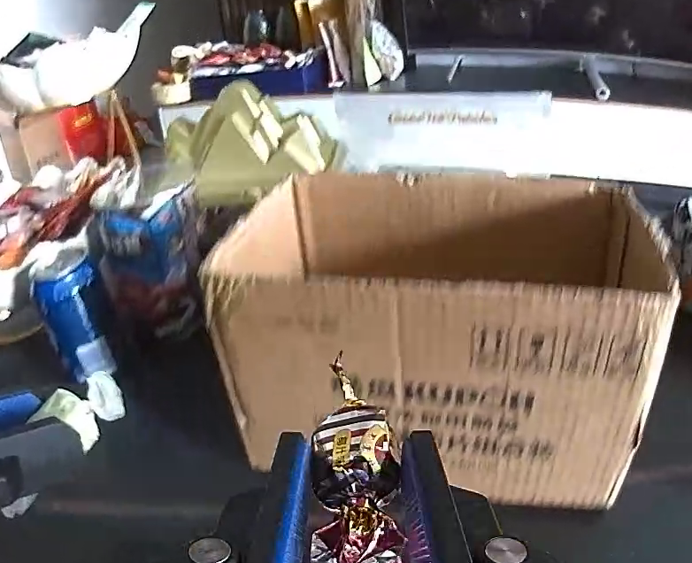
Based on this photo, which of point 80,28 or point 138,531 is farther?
point 80,28

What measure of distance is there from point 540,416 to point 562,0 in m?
1.47

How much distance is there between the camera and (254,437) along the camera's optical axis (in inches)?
12.56

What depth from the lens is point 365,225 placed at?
385 millimetres

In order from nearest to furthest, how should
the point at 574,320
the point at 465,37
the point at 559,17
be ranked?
1. the point at 574,320
2. the point at 559,17
3. the point at 465,37

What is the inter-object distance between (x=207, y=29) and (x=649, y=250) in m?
3.72

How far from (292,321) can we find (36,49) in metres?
0.47

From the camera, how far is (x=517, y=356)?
0.24 meters

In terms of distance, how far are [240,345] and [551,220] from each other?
0.709 ft

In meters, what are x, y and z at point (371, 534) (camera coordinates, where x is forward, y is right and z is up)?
(0.113, 0.005, -0.056)

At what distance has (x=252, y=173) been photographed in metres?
0.51

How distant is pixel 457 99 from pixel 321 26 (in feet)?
3.71

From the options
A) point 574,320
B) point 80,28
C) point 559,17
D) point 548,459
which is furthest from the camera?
point 80,28

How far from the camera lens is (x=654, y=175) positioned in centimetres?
122.2

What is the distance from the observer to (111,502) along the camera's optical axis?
1.070 ft

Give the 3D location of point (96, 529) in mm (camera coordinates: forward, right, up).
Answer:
(306, -165, -162)

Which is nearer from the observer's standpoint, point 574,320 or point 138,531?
point 574,320

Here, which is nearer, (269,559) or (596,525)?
(269,559)

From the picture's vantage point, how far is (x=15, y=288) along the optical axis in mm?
424

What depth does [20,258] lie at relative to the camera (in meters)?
0.43

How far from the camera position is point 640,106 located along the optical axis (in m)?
1.14

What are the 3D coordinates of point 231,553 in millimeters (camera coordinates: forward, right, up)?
(74, -18, -41)

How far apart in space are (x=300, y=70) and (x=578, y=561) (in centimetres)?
136.9
